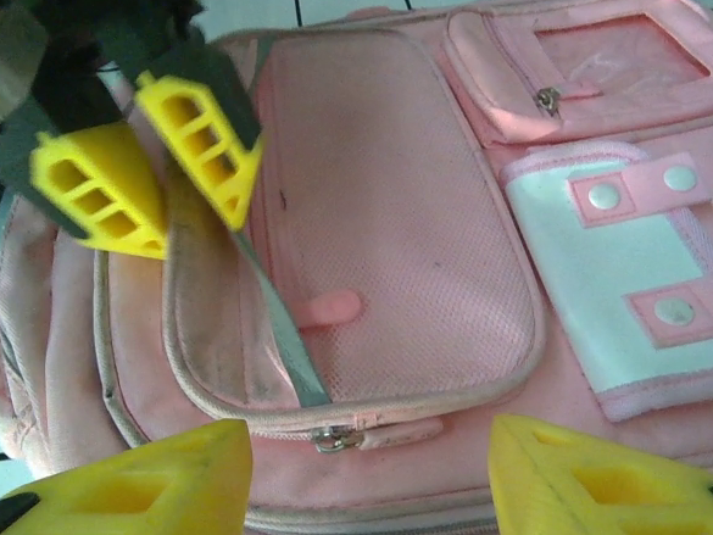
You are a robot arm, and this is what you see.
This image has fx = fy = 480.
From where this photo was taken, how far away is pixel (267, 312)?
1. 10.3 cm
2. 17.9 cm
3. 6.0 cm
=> 2
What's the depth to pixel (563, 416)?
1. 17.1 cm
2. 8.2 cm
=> 1
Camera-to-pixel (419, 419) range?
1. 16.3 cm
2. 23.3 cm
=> 1
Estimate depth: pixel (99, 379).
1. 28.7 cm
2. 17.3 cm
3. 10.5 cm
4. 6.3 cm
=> 2
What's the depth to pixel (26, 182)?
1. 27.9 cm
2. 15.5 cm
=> 2
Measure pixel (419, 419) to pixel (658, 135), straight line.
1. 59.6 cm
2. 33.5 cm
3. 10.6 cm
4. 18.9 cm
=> 4
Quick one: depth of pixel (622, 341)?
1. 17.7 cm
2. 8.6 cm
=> 1
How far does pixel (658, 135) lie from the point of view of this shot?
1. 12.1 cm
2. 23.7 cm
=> 2
